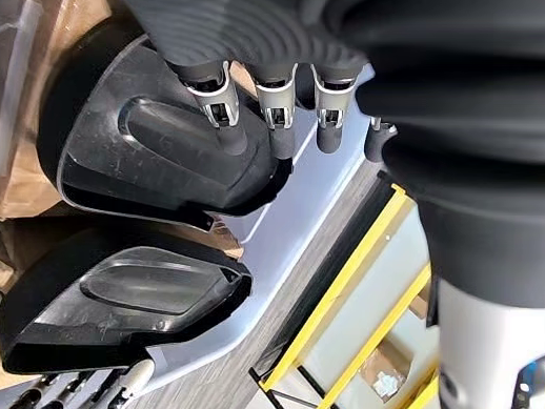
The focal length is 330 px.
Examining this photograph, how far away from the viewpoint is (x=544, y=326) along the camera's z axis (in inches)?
2.18

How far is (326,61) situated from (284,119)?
0.072m

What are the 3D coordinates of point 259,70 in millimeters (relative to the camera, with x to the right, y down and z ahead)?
(-5, -51, 130)

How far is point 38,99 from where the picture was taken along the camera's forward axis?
26.5 cm

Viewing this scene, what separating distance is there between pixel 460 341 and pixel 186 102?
335mm

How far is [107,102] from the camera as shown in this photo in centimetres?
29.9

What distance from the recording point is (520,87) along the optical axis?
4.3 cm

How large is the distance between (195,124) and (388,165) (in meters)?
0.324

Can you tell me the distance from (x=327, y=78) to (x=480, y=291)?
4.12 inches

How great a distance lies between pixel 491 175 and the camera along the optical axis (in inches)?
1.98

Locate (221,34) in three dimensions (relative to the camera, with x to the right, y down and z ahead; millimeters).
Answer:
(-13, -43, 87)

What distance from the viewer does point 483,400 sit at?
0.065 metres

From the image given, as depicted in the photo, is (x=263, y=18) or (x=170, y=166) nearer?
(x=263, y=18)

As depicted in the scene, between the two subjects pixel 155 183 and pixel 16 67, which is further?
pixel 155 183

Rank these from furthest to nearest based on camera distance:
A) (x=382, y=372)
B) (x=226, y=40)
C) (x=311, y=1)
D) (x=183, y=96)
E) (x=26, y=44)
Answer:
1. (x=382, y=372)
2. (x=183, y=96)
3. (x=26, y=44)
4. (x=226, y=40)
5. (x=311, y=1)

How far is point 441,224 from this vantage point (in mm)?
61

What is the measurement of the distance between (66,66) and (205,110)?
165 mm

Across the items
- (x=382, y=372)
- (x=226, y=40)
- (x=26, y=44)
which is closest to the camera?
(x=226, y=40)

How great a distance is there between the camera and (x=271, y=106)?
156mm

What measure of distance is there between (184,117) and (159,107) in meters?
0.028

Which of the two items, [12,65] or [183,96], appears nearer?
[12,65]

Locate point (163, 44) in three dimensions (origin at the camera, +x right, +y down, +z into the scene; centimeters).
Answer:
(-3.0, -4.4, 9.6)

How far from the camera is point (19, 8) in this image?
258 millimetres
